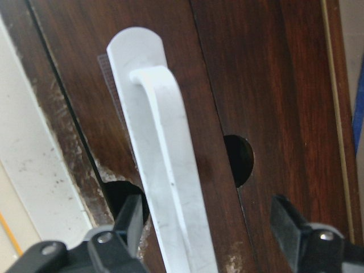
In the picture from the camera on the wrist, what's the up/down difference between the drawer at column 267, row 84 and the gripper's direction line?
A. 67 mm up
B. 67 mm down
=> A. 67 mm up
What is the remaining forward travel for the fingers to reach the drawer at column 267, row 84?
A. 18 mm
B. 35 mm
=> B. 35 mm
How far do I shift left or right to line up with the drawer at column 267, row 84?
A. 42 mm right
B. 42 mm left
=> A. 42 mm right
